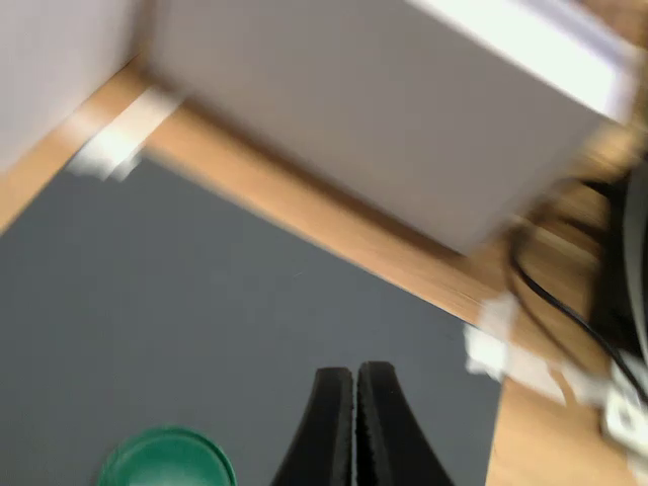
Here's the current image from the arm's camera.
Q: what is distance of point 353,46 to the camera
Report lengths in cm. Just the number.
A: 43.7
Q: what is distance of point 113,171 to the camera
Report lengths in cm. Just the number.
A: 48.5
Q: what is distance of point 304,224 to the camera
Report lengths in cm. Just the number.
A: 51.4
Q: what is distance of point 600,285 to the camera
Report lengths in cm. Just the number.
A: 56.1
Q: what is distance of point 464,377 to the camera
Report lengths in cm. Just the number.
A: 48.2
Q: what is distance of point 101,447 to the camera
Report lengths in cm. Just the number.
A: 38.5
